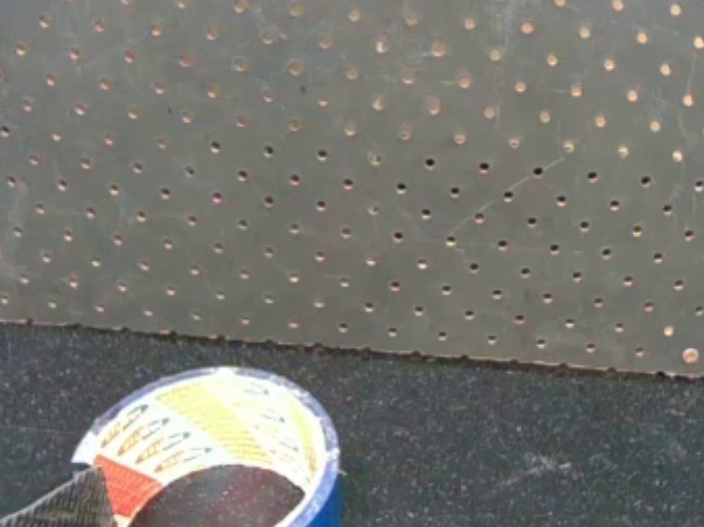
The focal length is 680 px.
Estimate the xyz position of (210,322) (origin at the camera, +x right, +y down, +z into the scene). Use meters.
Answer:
(-0.072, 0.031, 0.368)

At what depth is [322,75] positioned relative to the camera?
31.2 cm

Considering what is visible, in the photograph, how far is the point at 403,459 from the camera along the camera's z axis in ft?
0.980

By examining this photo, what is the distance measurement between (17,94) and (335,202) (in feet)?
0.515

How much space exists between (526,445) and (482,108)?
155 mm

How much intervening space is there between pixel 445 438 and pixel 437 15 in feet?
0.621

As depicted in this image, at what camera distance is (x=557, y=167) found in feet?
1.016

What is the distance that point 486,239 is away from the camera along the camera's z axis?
1.075ft

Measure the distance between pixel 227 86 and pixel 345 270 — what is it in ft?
0.341

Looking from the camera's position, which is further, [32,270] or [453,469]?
[32,270]

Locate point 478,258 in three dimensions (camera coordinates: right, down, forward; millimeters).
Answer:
(63, -3, 332)

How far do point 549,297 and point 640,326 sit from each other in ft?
0.163

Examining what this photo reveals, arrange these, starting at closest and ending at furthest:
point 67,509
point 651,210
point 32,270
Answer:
point 67,509, point 651,210, point 32,270

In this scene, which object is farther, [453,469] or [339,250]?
[339,250]

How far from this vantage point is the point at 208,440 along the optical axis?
290 millimetres

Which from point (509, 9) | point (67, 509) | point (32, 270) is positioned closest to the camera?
point (67, 509)

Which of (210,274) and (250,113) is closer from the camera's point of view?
(250,113)

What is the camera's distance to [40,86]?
13.23 inches

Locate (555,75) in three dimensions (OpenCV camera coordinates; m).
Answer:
(0.091, -0.084, 0.296)

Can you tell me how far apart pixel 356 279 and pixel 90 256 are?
0.137 metres

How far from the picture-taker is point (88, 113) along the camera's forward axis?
0.337 metres

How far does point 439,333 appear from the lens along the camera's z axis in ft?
1.147

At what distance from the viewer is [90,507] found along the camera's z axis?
96mm
